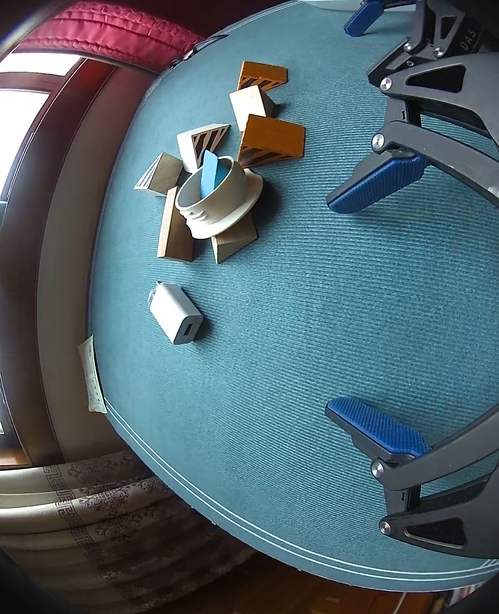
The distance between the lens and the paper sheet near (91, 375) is 35.5 cm.
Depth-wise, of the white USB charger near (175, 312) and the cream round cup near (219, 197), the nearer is the cream round cup.
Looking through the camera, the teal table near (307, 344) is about 13.0 cm away.
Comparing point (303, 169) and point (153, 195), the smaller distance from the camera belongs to point (303, 169).
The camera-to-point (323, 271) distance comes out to 12.5 cm.
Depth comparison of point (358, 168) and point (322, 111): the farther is point (322, 111).
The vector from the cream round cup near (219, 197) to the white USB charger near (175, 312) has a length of 8.7 cm.
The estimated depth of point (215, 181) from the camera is 12.9 cm.
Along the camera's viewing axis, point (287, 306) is 13.8 cm out.
